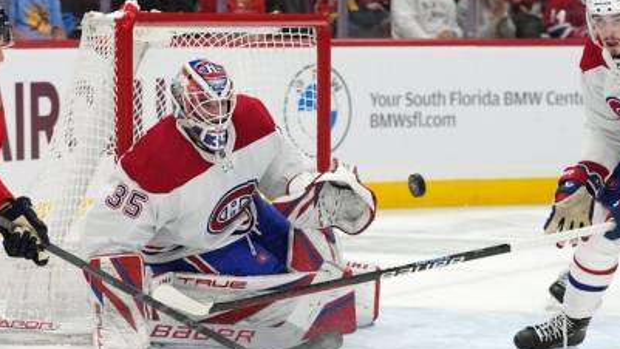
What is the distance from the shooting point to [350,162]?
15.3 m

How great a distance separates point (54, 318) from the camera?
9338 mm

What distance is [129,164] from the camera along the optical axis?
8.62m

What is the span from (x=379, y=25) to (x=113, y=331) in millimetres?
7220

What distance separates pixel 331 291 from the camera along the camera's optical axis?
28.9 ft

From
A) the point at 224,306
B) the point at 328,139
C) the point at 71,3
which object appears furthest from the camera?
the point at 71,3

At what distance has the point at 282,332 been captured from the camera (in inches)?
346

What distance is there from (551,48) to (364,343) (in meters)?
7.01

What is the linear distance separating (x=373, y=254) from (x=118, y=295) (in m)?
3.94

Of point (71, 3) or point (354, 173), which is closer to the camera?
point (354, 173)

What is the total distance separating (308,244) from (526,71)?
22.6ft

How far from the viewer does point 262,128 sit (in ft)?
29.0

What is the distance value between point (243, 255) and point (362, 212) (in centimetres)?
42

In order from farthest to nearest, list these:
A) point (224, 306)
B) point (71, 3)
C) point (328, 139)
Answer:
point (71, 3), point (328, 139), point (224, 306)

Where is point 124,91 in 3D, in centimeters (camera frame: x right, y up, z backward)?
(-55, 25, -946)

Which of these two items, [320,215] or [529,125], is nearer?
[320,215]

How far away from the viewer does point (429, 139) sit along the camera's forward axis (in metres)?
15.7

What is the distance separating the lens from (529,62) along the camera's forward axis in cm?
1588

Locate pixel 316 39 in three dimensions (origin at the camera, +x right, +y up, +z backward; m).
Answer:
(0.02, 0.44, -10.33)

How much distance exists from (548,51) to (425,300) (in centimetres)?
552

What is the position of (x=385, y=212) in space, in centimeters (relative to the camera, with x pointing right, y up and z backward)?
(37, -18, -1545)

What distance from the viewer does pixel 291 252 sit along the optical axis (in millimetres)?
9133

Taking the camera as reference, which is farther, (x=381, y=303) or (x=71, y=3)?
(x=71, y=3)
